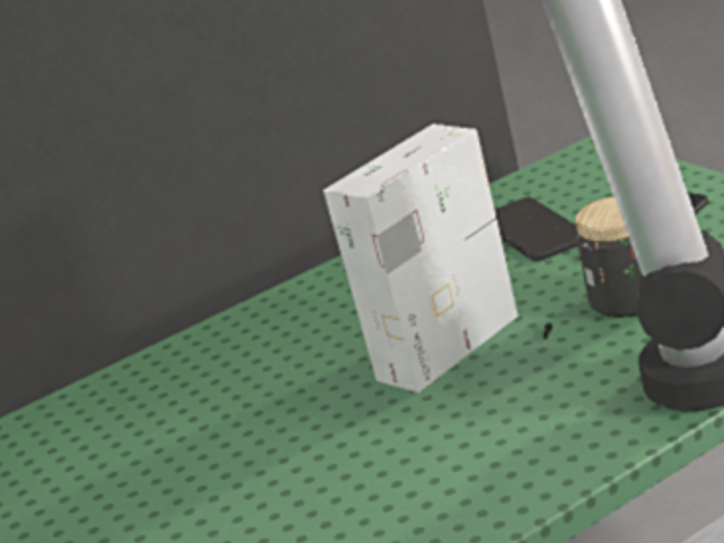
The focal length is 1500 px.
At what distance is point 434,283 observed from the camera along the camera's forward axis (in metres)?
1.412

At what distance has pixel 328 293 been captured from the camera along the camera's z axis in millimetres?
1660

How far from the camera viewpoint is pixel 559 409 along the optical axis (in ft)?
4.374

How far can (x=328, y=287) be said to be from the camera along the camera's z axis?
1.673 m

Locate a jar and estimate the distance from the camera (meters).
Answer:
(608,259), 1.419 meters

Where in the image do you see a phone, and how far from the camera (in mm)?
[535,230], 1657 mm

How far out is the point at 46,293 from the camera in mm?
1803

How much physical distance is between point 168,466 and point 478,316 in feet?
1.063

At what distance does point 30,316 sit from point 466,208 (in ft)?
2.035

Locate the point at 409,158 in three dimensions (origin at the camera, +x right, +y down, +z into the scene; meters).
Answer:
(0.044, -0.104, 1.392)

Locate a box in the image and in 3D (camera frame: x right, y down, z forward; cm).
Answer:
[423,255], at (5.7, -1.5, 139.5)

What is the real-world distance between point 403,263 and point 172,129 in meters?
0.545

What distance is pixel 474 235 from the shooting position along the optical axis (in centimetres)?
144.1

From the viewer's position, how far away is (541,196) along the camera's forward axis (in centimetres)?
175.3

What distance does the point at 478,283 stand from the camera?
4.776 ft

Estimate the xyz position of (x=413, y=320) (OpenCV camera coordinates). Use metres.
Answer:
(0.048, 0.046, 1.400)
